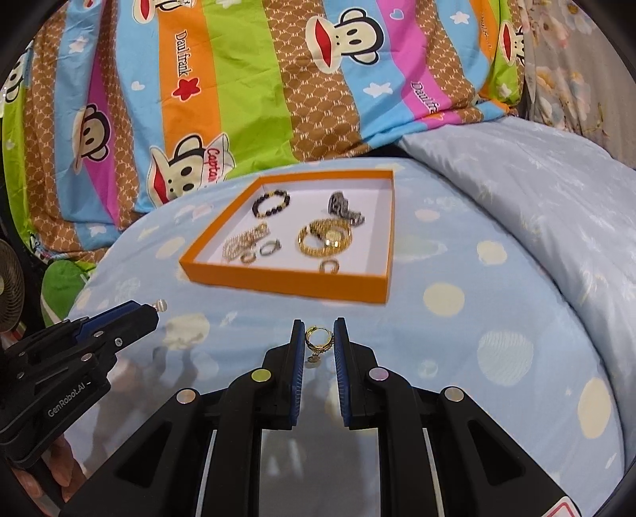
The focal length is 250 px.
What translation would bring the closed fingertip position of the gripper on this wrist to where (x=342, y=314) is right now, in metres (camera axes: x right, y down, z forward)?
(0.016, 0.000, 0.059)

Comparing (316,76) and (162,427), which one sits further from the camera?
(316,76)

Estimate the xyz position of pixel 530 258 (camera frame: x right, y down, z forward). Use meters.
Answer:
(0.222, -0.010, 0.188)

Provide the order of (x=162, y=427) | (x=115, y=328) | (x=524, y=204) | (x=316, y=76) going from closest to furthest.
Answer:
(x=162, y=427) < (x=115, y=328) < (x=524, y=204) < (x=316, y=76)

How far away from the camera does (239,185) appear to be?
1.345 ft

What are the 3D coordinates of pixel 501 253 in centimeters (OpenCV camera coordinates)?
(18.7, -1.4, 20.1)

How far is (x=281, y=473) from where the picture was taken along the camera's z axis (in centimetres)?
10.8

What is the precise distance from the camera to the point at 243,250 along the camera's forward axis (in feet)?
0.896

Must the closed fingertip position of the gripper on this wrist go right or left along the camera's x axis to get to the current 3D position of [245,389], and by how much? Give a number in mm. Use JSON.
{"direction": "left", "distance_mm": 25}

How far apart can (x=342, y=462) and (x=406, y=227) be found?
0.230 metres

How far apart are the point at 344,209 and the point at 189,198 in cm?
32.9

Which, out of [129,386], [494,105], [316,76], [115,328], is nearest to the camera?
[115,328]

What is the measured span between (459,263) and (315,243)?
15.0 cm

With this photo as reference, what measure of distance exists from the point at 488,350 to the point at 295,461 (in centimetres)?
14.9

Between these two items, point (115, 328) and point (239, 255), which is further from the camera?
point (239, 255)

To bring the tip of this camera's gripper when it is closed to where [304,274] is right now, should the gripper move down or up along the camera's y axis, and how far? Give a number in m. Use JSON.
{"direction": "up", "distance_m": 0.032}

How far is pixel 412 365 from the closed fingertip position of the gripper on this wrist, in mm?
70

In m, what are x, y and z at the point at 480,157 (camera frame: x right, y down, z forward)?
(0.258, -0.177, 0.303)

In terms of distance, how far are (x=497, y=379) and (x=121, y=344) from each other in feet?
0.783

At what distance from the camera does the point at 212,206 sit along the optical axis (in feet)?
1.243

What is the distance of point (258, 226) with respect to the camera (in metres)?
0.287

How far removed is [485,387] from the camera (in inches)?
4.77

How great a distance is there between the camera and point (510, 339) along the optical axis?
139 mm

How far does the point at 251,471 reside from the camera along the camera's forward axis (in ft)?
0.138

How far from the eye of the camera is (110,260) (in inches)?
13.02

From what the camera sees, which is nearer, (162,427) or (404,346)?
(162,427)

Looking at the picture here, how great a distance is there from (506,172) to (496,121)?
0.448 m
